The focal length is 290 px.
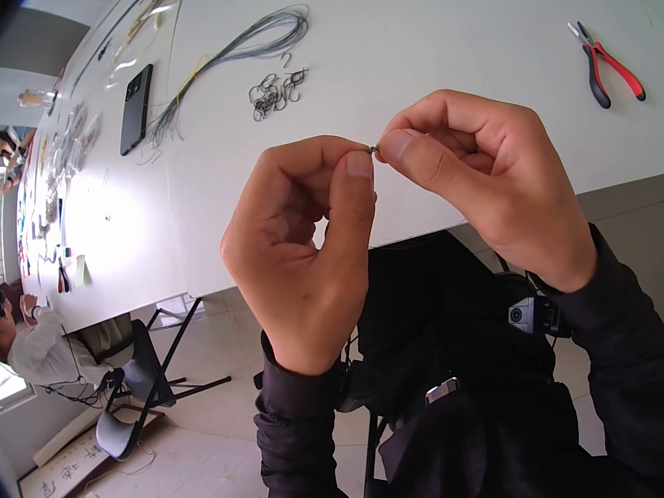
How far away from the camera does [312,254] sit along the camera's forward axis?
0.136 metres

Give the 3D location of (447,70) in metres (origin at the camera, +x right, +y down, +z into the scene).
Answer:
(0.107, -0.181, 0.228)

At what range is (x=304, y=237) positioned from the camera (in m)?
0.155

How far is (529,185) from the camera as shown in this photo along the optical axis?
0.102 m

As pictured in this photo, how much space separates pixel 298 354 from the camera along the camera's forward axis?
5.74 inches

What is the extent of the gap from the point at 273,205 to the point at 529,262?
4.83 inches

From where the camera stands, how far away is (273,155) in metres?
0.117

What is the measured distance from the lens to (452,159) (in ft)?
0.367

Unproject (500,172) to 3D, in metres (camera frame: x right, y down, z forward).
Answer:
(0.078, -0.037, 0.114)

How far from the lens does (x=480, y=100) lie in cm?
10.9

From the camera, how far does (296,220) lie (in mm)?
154

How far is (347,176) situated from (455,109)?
0.062 meters

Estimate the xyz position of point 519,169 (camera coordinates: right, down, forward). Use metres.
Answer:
(0.084, -0.038, 0.106)

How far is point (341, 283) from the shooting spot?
0.416ft
